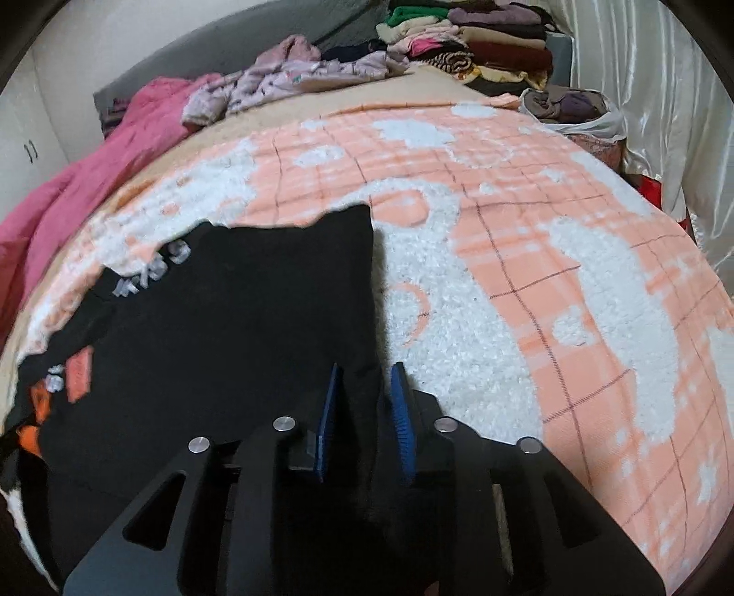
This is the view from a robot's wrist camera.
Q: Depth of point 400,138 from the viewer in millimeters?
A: roughly 301 millimetres
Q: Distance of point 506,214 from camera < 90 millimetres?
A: no
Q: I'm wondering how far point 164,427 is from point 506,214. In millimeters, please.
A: roughly 261 millimetres
